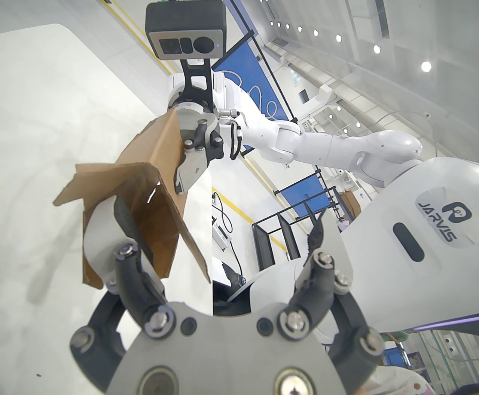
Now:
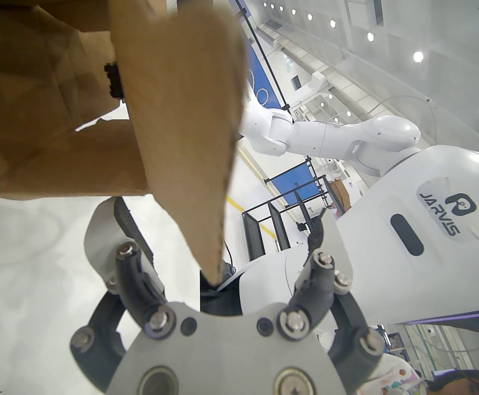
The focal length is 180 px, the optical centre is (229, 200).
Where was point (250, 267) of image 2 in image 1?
[260, 276]
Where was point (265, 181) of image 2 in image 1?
[275, 193]
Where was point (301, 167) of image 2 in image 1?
[311, 178]
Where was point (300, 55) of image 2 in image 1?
[307, 69]
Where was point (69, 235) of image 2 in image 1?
hidden
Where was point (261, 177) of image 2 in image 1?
[270, 189]
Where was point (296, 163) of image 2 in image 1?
[306, 174]
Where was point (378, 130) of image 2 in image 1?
[382, 143]
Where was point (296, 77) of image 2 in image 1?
[304, 90]
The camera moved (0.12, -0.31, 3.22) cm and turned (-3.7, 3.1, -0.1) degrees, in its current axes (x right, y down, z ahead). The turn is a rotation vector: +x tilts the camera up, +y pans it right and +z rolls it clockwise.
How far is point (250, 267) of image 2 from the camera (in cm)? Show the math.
Match in image 1: (260, 276)
Lens distortion: small
Corrected for the turn = (260, 276) rotated by (3.7, -3.1, 0.1) degrees = (249, 262)
Disparity in y = 262 - 267 = -5 px, too small to triangulate
Estimated depth ≈ 58.6 cm
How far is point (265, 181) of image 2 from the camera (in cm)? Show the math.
Match in image 1: (275, 193)
Lens distortion: small
Corrected for the turn = (275, 193) rotated by (3.7, -3.1, 0.1) degrees = (265, 182)
Disparity in y = 182 - 181 = 1 px, too small to triangulate
Estimated depth ≈ 426.7 cm
